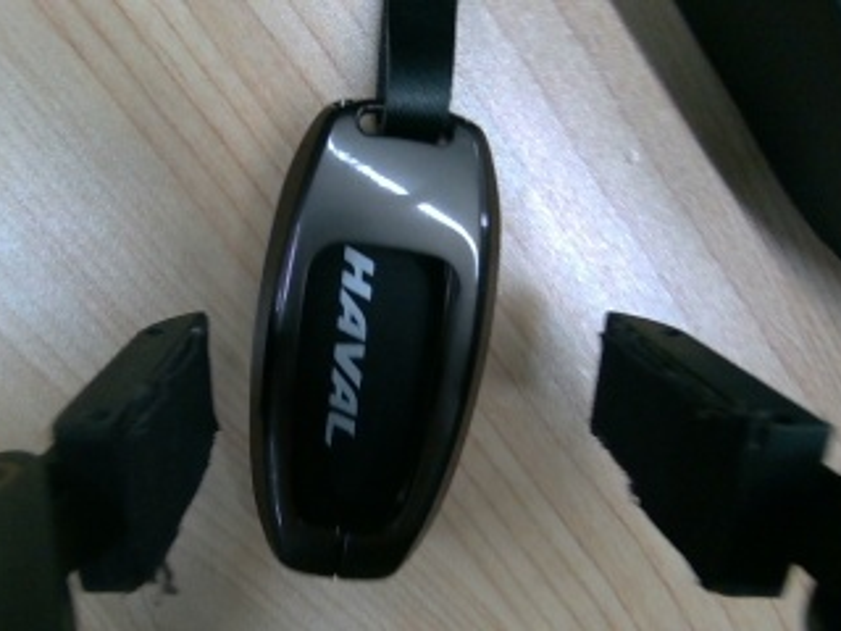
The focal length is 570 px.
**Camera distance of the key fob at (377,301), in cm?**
9.9 cm

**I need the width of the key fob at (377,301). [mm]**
39 mm

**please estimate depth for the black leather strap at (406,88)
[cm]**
9.8 cm

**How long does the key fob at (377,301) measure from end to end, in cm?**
7.9 cm

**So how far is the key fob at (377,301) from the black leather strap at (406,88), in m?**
0.037 m

